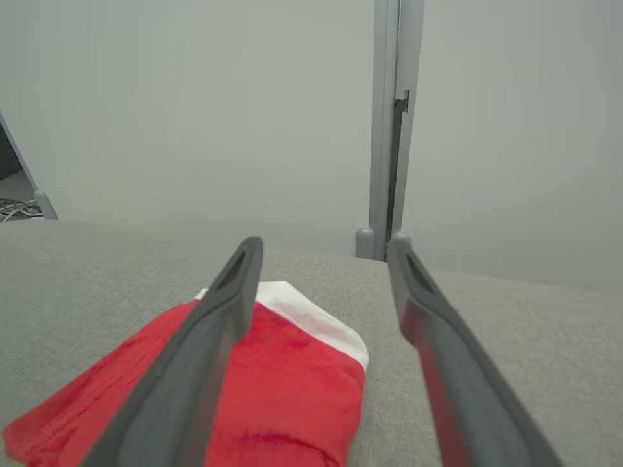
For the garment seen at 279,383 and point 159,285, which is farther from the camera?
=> point 159,285
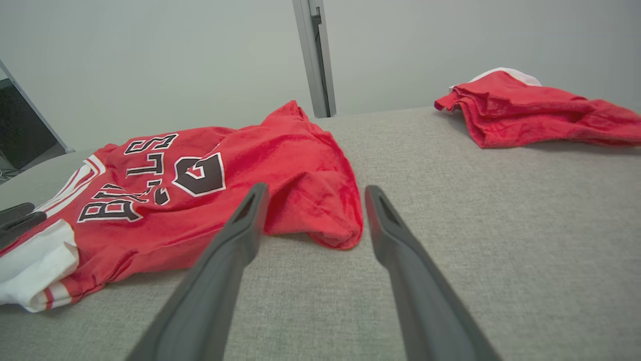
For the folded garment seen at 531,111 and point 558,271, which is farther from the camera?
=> the folded garment seen at 531,111
